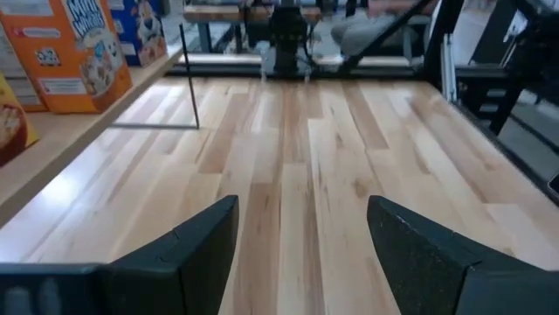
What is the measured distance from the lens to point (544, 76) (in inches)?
27.25

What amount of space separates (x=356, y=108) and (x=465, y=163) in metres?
0.23

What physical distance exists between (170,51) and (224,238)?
39.7 centimetres

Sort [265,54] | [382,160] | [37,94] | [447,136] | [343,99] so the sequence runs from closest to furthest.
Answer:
[37,94] → [382,160] → [447,136] → [343,99] → [265,54]

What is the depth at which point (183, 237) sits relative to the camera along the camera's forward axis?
0.07 m

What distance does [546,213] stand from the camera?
35.7 centimetres

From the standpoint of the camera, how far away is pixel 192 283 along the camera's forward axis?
6.6 centimetres

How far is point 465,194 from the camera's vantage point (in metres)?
0.38

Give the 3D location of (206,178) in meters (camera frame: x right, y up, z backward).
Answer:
(-0.108, -0.026, -0.410)

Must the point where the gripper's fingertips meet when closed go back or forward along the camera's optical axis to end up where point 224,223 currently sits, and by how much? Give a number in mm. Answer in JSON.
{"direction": "back", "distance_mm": 23}

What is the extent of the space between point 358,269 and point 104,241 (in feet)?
0.93

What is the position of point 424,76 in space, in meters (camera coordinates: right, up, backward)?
(0.360, 0.208, -0.704)

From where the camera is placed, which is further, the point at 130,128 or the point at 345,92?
the point at 345,92

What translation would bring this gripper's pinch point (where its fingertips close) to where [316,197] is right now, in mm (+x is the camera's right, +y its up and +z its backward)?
(37, -31, -270)

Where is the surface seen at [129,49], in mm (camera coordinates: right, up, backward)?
(-184, 134, -340)

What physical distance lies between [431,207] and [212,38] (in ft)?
5.88

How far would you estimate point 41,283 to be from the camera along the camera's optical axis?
36mm

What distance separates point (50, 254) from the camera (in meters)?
0.31

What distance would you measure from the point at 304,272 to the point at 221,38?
2.11 metres

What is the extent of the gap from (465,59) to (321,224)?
12.924 feet

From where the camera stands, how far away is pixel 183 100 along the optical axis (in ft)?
2.03

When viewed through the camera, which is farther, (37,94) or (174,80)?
(174,80)

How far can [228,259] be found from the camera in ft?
0.30

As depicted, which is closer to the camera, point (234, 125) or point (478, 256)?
point (478, 256)

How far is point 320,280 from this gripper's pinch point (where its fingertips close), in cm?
20.4

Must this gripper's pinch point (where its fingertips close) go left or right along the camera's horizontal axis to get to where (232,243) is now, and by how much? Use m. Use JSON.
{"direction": "left", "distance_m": 0.027}

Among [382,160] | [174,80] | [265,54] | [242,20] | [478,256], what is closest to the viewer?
[478,256]
